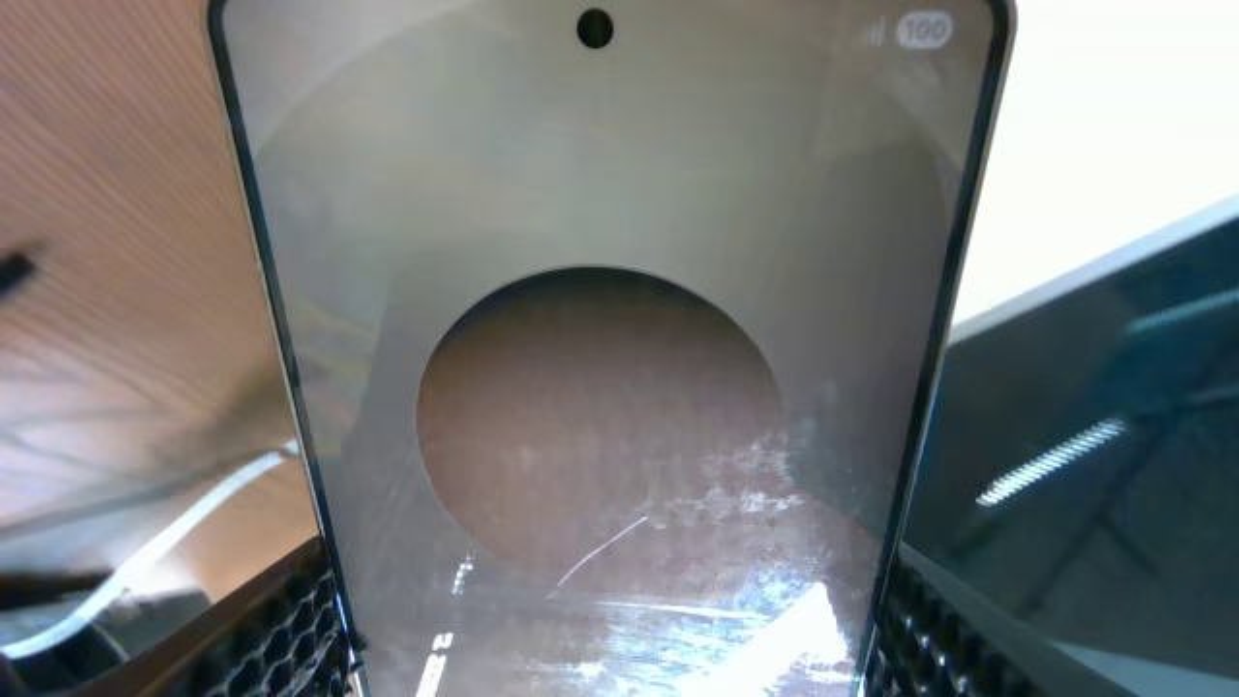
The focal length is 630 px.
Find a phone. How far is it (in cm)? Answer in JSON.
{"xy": [610, 368], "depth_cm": 7.7}
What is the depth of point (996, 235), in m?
0.461
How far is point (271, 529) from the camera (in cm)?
76.2
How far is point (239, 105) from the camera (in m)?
0.068
